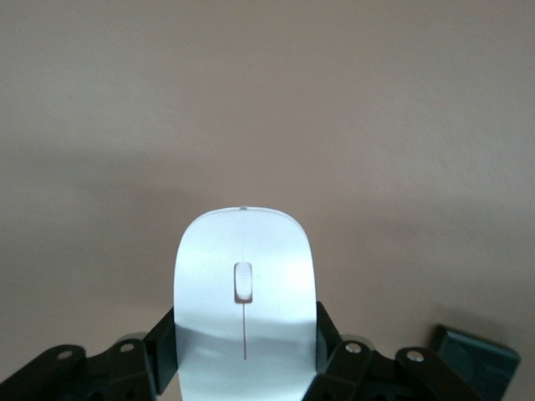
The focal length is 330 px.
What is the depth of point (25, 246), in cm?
30.3
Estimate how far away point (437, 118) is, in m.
0.273
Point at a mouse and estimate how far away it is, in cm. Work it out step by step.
Position in the image: (244, 290)
Edges: (174, 303), (315, 303)
Apparent size = 315 - 174 = 141 px
Physical size ≈ 5.5 cm
Distance from the camera = focal length * physical size / apparent size = 330 * 5.5 / 141 = 12.9 cm
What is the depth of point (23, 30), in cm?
27.6
